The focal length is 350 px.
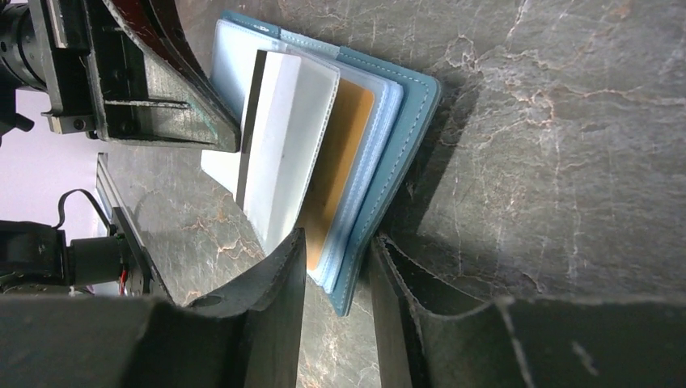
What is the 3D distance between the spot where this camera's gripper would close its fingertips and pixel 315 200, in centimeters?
2.0

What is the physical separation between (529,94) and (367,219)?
0.071 metres

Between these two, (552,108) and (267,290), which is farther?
(552,108)

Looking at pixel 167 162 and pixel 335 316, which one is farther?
pixel 167 162

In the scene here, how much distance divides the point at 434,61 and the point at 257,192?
0.107m

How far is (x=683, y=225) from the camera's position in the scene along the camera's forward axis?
0.083 m

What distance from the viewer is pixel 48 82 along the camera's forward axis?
18.8cm

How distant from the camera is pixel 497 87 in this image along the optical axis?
11.4 centimetres

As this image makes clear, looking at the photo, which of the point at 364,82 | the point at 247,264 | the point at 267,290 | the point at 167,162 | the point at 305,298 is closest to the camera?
the point at 267,290

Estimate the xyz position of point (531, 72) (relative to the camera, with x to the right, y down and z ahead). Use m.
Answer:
(0.058, -0.038, 0.106)

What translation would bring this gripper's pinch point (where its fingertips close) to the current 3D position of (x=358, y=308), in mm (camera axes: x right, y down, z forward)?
(10, 36, 13)

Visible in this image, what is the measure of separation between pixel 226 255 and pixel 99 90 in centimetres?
13.6

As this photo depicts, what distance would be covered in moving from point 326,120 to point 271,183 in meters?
0.048

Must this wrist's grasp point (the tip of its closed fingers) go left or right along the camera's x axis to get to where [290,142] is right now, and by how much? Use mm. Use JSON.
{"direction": "left", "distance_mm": 21}

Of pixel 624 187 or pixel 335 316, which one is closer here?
pixel 624 187

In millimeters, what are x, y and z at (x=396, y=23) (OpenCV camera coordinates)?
(23, -71, 143)

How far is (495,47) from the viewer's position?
11.4 centimetres

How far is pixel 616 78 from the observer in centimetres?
9.1

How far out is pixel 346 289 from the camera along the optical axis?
0.153 m

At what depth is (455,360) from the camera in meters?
0.050

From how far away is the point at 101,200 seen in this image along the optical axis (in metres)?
0.643

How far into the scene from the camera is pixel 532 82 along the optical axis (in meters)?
0.106

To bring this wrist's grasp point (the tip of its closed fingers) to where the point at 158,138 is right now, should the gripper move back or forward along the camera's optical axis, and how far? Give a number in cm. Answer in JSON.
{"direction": "forward", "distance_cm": 5.1}

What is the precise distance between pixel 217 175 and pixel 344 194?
116mm

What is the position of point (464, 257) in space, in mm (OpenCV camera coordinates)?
(44, 22, 124)

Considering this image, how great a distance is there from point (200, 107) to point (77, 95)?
7.3cm

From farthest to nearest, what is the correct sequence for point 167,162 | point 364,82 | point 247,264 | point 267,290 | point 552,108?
point 167,162, point 247,264, point 364,82, point 552,108, point 267,290
